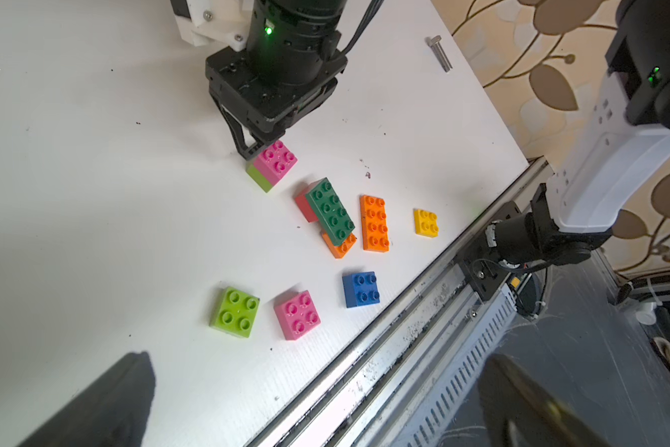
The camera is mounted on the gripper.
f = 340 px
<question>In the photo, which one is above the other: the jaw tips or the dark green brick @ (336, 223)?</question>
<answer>the dark green brick @ (336, 223)</answer>
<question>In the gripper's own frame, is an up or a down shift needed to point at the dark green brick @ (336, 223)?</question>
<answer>down</answer>
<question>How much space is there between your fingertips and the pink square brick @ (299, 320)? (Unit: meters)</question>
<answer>0.228</answer>
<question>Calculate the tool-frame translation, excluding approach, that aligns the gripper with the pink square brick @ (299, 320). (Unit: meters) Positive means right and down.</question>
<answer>[-0.014, 0.161]</answer>
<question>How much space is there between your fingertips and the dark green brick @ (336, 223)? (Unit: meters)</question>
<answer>0.268</answer>
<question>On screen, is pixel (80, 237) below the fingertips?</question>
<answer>no</answer>
